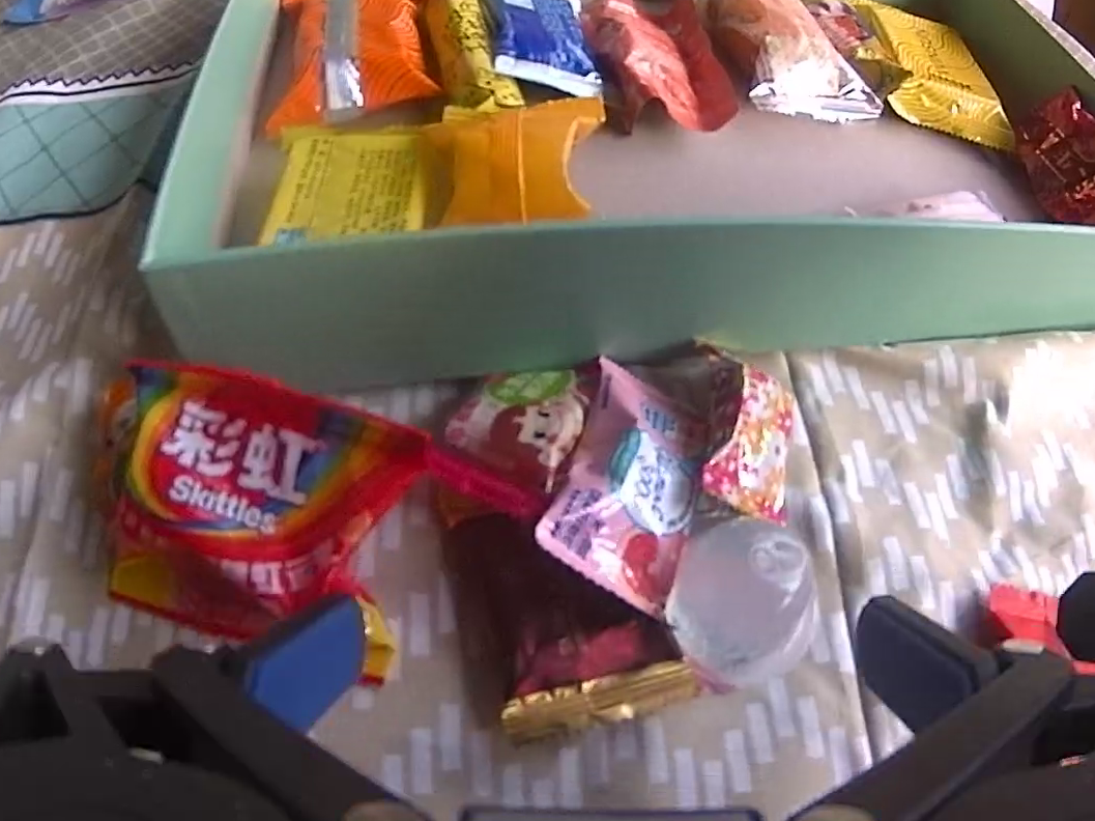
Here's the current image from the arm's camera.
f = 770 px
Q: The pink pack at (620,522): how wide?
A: 3.4 centimetres
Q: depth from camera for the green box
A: 18.7 centimetres
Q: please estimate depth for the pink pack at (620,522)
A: 18.8 centimetres
